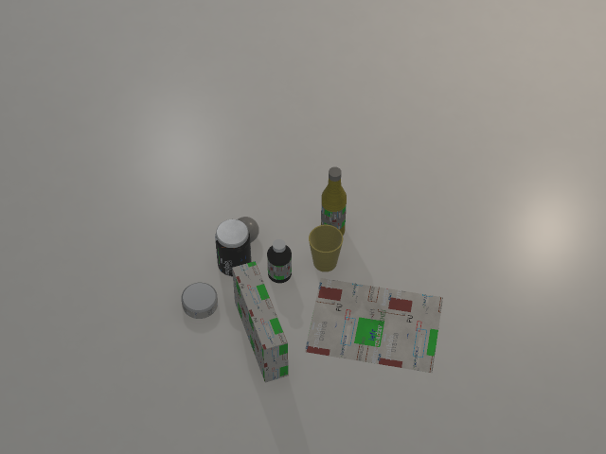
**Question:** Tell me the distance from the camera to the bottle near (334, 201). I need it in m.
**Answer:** Roughly 2.94 m from the viewpoint.

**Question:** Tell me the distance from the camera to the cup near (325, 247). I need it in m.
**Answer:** Close to 3.02 m.

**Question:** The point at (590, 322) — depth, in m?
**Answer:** I'd say 2.92 m.

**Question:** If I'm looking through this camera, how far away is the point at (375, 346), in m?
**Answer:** I'd say 2.88 m.

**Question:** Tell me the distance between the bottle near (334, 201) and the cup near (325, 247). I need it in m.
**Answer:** It comes to 0.13 m.

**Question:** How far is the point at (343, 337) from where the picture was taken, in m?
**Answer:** Roughly 2.89 m from the viewpoint.

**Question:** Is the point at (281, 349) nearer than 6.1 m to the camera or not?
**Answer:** Yes

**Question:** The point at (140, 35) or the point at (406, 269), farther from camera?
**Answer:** The farther one is the point at (140, 35).

